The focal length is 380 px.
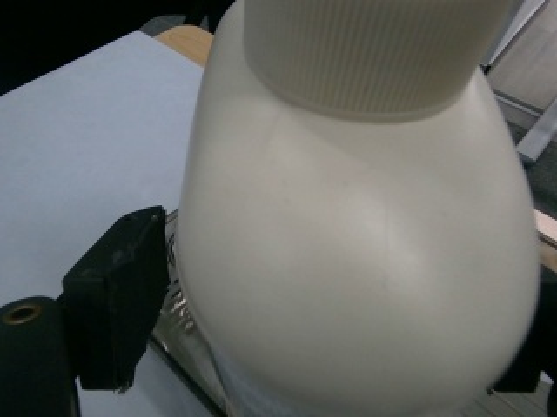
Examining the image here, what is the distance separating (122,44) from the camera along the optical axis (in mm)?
382

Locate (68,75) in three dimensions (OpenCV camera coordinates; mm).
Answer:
(-200, -127, 347)

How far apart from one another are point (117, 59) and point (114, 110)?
0.076 m

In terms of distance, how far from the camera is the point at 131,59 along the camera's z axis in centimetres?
36.8

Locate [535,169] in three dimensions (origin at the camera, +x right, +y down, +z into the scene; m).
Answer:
(0.787, -0.120, 1.202)

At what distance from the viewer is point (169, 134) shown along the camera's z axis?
1.019 feet

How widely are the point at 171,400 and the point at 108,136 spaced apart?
0.212m

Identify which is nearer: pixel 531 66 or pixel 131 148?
pixel 131 148

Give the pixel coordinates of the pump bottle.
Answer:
(359, 252)

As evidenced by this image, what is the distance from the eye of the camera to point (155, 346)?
0.677 feet

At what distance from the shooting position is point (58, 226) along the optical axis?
0.252m

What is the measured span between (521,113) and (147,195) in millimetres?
1460

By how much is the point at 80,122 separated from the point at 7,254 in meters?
0.128

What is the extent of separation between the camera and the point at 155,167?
28.9 centimetres

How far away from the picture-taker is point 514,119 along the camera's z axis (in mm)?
1331

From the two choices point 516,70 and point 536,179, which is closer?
point 536,179

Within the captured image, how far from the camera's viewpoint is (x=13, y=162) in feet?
0.925

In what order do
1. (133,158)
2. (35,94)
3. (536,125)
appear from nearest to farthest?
(133,158) < (35,94) < (536,125)
